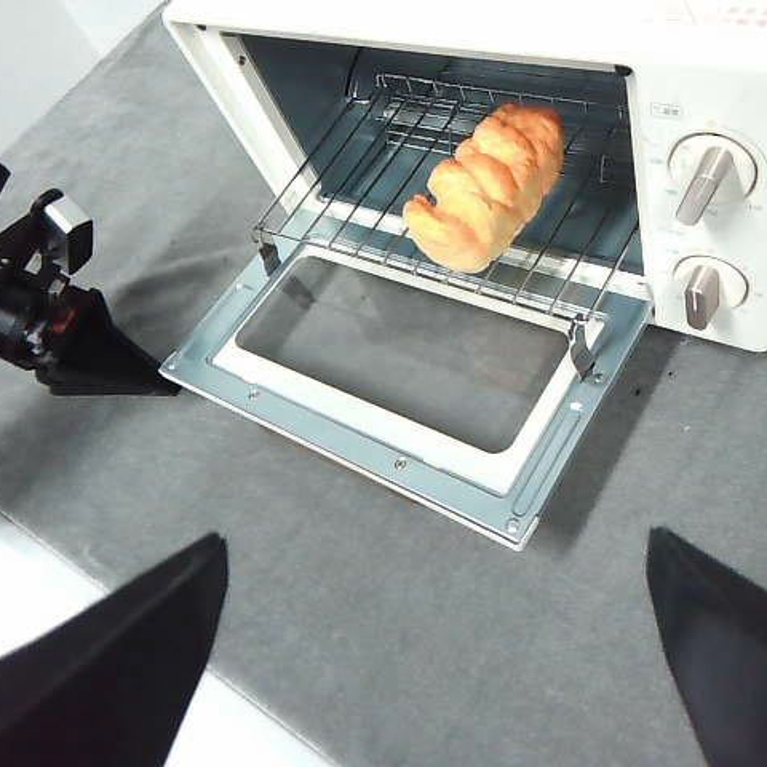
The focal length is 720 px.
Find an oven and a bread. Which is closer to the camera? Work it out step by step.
Oven: at (449, 384), depth ~ 47.5 cm
Bread: at (489, 190), depth ~ 39.8 cm
Depths: 39.8 < 47.5
Answer: bread
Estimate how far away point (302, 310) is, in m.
0.552
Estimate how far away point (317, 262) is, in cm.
57.3
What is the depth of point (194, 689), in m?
0.110
